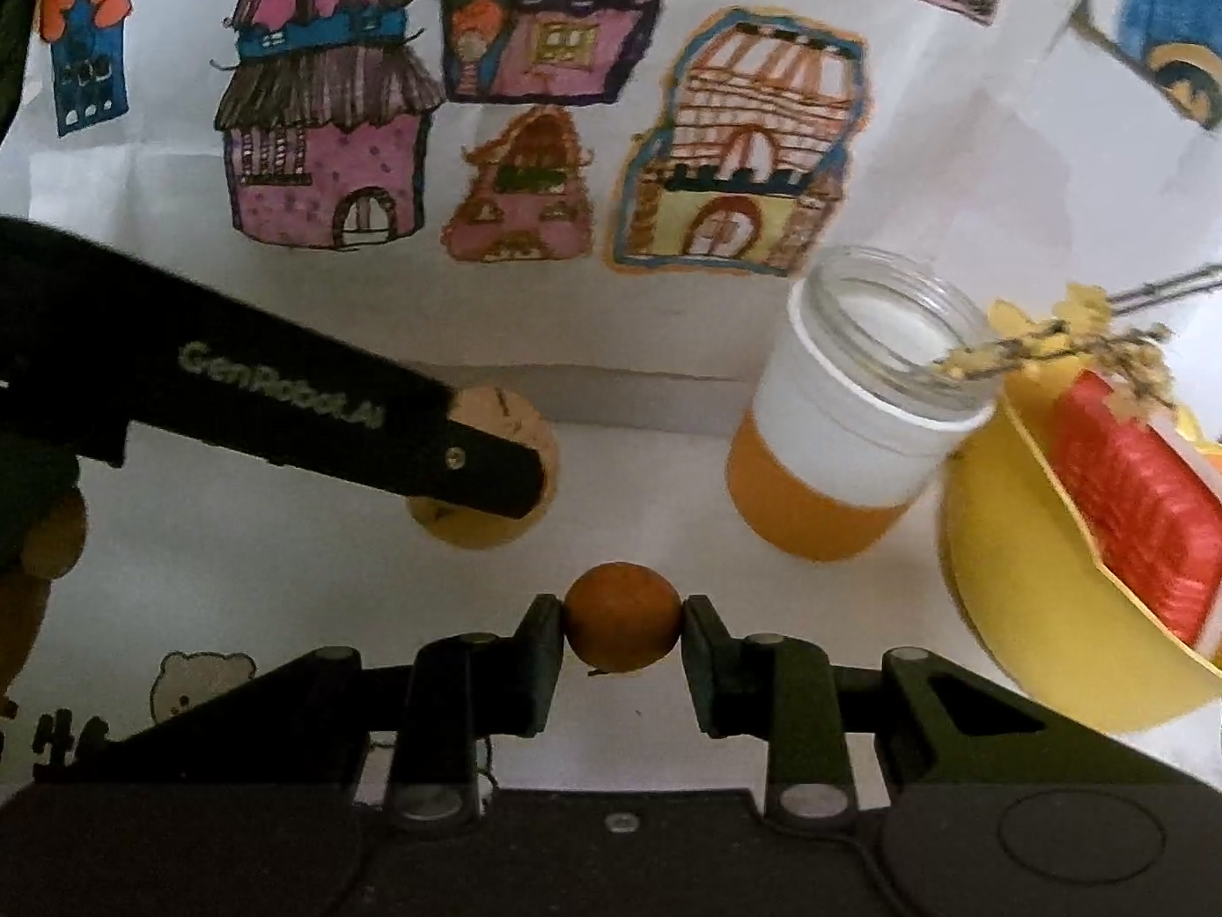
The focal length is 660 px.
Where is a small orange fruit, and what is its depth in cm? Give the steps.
Location: (622, 618)
Edge pixels: (623, 562), (623, 672)
Apparent span = 672 − 562 = 110 px
Physical span ≈ 2.4 cm
Distance = focal length × physical span ÷ apparent span = 660 × 2.4 ÷ 110 = 14.4 cm
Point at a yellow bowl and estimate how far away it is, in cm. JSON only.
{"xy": [1047, 640], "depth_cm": 20.6}
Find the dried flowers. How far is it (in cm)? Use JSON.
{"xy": [1082, 341], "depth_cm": 17.1}
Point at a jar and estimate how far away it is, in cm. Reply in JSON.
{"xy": [857, 411], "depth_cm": 20.5}
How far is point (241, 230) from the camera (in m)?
0.20
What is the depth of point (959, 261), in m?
0.25
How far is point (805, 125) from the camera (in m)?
0.20
